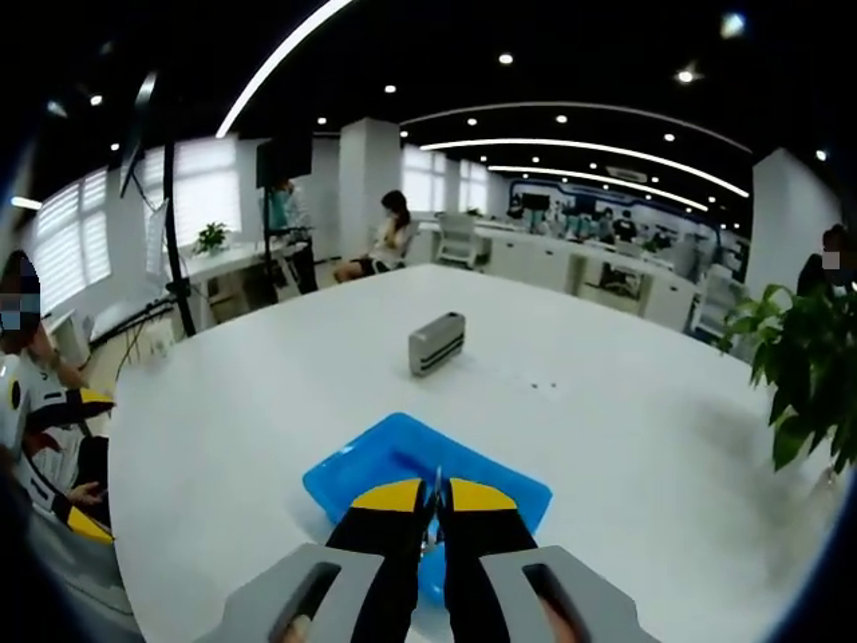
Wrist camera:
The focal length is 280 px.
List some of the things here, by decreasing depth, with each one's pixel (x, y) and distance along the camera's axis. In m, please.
1. computer monitor: [534, 202], 4.821 m
2. office chair: [458, 245], 2.927 m
3. white desk: [552, 263], 2.322 m
4. green potted plant: [212, 239], 2.213 m
5. white desk: [200, 269], 1.489 m
6. computer monitor: [283, 157], 1.341 m
7. gray rectangular box: [431, 346], 0.410 m
8. blue plastic tray: [399, 446], 0.276 m

